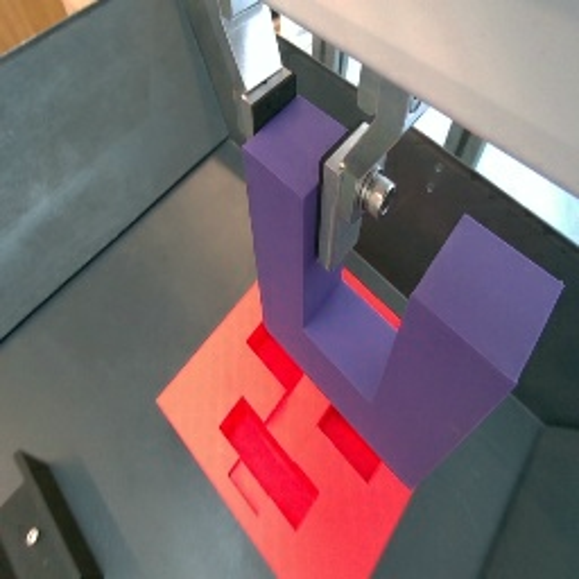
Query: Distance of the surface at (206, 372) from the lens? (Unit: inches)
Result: 14.7 inches
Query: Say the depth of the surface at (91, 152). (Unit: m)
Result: 0.490 meters
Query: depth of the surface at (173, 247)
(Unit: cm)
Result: 50.5 centimeters
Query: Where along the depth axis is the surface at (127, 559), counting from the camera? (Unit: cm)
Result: 35.2 centimeters
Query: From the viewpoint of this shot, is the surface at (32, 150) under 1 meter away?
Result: yes
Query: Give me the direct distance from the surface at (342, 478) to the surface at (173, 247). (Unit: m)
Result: 0.328 meters
